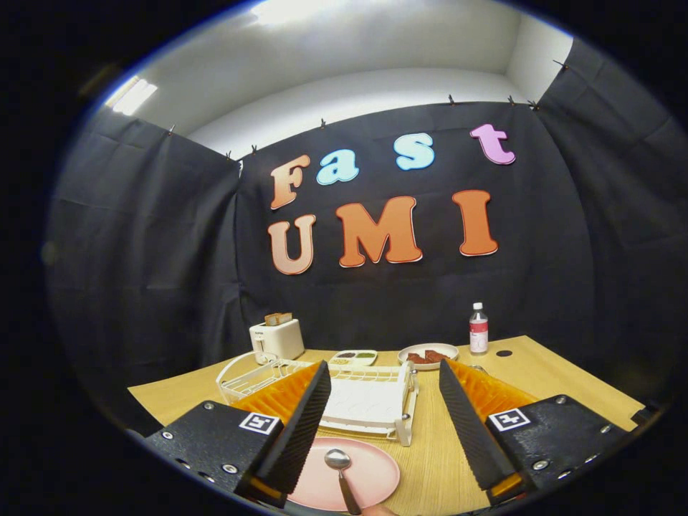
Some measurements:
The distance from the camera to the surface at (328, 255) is 103 centimeters.
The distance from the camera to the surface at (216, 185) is 122 centimeters.
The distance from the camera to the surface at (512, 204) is 74 centimeters.
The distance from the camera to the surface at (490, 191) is 78 centimeters.
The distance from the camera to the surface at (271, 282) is 115 centimeters.
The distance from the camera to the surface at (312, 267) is 106 centimeters.
